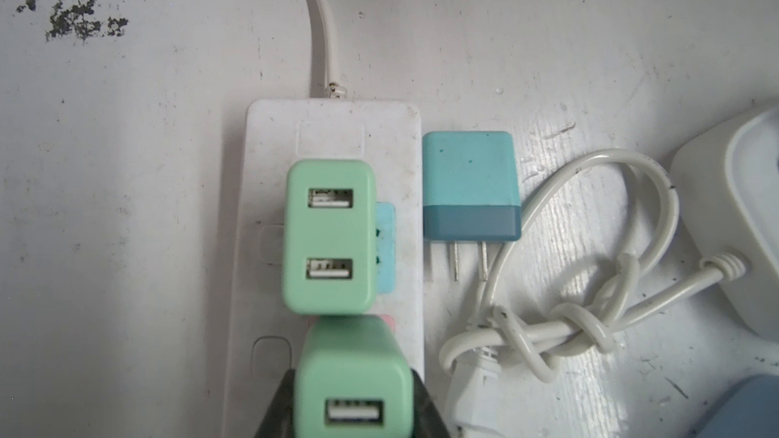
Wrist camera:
> Estimate the plug at pixel (331, 261)'s real width, not how big it looks in the image.
It measures about 25 mm.
